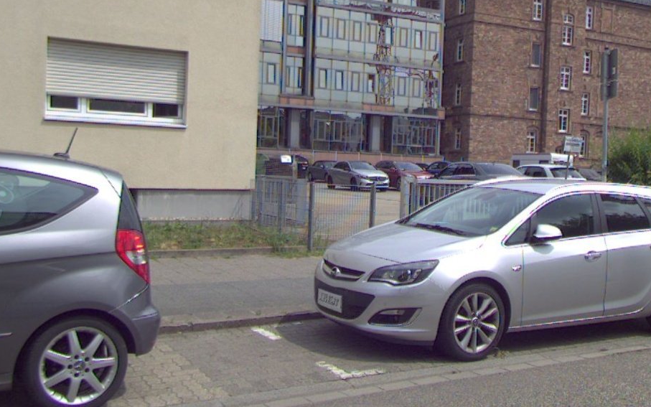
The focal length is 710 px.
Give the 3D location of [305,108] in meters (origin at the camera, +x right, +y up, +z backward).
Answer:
(-1.52, 7.06, -54.50)

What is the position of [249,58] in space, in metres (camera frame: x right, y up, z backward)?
(-1.49, 2.75, -13.91)

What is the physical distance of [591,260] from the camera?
650 cm

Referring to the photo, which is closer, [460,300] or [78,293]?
[78,293]

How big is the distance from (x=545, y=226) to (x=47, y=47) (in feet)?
31.6

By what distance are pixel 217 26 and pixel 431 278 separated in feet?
30.2

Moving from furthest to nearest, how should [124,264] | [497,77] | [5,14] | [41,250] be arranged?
[497,77]
[5,14]
[124,264]
[41,250]

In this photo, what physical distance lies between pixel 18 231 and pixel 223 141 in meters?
9.65

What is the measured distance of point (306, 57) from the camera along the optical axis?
2120 inches

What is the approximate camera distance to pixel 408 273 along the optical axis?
581 centimetres

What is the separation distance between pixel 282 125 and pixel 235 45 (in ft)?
132

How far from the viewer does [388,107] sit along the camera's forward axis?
5680 centimetres

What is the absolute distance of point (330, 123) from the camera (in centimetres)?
5475

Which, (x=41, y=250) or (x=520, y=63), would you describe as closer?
(x=41, y=250)

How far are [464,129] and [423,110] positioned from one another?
15.7 feet

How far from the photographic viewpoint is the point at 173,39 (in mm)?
13230

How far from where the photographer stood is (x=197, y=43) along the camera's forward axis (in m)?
13.4

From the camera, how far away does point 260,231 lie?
41.3 ft

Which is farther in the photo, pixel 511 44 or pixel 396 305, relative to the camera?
pixel 511 44

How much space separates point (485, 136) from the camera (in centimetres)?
6141

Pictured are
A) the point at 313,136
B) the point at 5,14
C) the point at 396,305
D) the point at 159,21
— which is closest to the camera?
the point at 396,305

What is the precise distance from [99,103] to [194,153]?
1.96m

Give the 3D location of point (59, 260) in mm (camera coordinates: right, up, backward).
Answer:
(-1630, -337, -4385)
